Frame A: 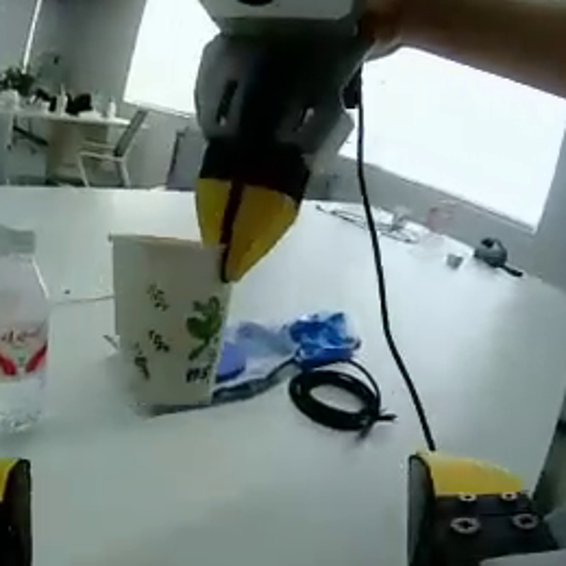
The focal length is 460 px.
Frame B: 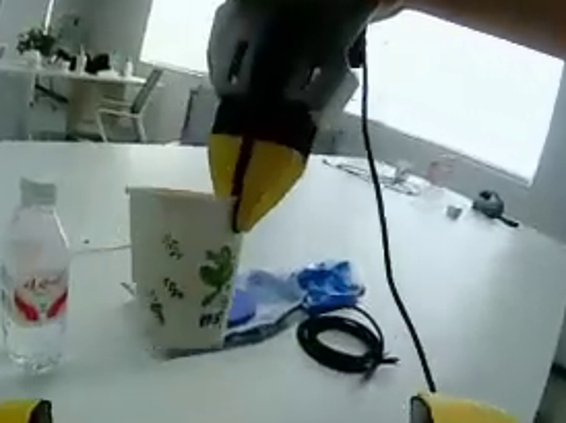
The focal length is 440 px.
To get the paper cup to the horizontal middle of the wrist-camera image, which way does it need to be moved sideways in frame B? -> right
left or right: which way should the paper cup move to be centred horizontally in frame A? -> right
